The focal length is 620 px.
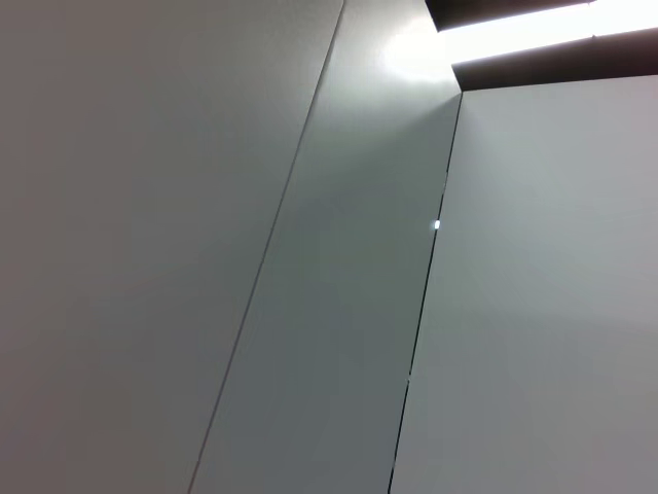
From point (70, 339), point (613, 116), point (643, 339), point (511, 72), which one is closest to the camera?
point (70, 339)

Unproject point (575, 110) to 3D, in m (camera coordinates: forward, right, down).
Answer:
(1.025, 0.410, -0.226)

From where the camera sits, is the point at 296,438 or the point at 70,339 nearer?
the point at 70,339

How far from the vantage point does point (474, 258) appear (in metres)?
0.97

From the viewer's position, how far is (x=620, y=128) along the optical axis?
3.187 ft

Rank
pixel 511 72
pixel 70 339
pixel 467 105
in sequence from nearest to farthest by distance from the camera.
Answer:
pixel 70 339 → pixel 467 105 → pixel 511 72

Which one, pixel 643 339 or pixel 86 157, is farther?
pixel 643 339

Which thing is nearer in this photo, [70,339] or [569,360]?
[70,339]

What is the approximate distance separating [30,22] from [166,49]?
0.387 feet

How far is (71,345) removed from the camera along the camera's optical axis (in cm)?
42.2

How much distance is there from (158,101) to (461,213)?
64.0 centimetres

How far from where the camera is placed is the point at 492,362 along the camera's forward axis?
87.3cm

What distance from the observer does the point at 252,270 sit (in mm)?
594

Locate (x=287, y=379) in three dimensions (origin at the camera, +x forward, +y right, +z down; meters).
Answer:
(0.641, -0.036, 0.133)

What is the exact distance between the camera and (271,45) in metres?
0.62

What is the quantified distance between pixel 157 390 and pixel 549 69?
2.90 m

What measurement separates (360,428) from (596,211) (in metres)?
0.47

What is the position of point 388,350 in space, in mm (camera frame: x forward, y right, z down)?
(853, 90, 137)

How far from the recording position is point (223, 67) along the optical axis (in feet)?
1.83

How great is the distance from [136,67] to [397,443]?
0.62m

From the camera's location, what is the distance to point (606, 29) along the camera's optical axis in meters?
2.63

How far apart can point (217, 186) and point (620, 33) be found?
8.564ft

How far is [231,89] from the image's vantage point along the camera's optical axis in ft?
1.86
